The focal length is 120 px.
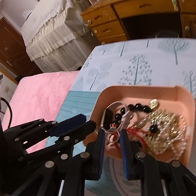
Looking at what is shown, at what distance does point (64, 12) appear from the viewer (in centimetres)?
90.3

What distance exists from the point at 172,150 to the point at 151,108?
0.089 metres

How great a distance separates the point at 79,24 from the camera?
101.1cm

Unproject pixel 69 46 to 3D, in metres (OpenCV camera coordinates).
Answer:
(-0.343, -0.596, 1.225)

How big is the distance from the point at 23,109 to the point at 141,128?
3.530 ft

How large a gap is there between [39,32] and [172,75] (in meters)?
1.686

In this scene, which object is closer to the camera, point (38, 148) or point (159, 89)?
point (159, 89)

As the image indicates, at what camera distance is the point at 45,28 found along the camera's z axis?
3.826 feet

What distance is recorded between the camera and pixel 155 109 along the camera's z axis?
0.644ft

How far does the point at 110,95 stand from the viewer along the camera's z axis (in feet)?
0.785

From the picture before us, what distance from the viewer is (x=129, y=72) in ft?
0.928

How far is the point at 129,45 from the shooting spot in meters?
0.343

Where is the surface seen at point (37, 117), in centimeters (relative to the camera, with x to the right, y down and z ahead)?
(-40.0, 12.2, 68.3)

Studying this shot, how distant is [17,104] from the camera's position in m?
1.138

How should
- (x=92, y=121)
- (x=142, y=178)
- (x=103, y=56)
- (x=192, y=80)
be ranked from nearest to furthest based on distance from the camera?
(x=142, y=178) → (x=92, y=121) → (x=192, y=80) → (x=103, y=56)

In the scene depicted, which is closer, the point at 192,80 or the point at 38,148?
the point at 192,80

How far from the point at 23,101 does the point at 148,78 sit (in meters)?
1.161
